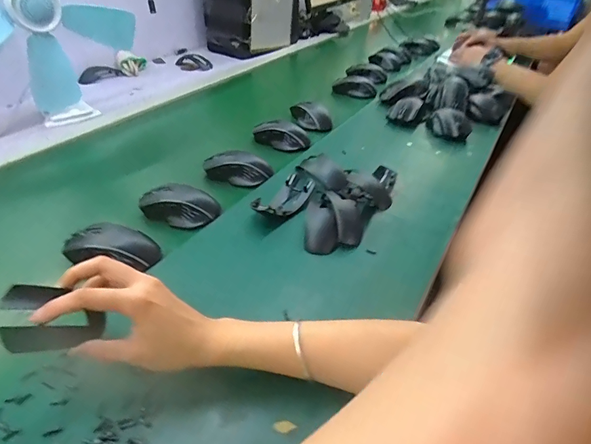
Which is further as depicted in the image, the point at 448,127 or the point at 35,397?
the point at 448,127

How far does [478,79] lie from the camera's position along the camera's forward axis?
985 mm

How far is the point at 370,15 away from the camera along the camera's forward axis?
219.8cm

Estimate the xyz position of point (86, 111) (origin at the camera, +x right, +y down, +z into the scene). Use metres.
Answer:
(-0.456, -0.240, 0.857)

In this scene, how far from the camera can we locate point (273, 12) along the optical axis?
4.572 ft

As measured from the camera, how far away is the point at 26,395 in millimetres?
354

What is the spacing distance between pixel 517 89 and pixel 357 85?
1.494 ft

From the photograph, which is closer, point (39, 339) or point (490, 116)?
point (39, 339)

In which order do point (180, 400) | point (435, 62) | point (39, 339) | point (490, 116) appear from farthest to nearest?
point (435, 62) → point (490, 116) → point (180, 400) → point (39, 339)

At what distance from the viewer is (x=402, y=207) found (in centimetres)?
60.6

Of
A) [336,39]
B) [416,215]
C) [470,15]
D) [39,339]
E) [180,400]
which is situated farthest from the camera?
[470,15]

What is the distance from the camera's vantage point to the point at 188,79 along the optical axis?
1.101 metres

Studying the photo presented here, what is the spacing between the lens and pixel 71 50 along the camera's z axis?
1077mm

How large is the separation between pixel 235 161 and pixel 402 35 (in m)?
1.079

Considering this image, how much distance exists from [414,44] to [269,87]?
1.851 feet

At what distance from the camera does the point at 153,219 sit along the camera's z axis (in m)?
0.569

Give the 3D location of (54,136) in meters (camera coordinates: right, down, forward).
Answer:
(-0.490, -0.172, 0.795)

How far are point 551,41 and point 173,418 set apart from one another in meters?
1.560

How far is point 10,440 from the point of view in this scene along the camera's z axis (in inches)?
12.73

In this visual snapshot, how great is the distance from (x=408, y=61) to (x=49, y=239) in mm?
1131

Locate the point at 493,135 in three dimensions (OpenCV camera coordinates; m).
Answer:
(0.445, -0.194, 0.879)

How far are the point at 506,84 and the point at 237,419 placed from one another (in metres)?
1.094

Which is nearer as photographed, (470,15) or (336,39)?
(336,39)
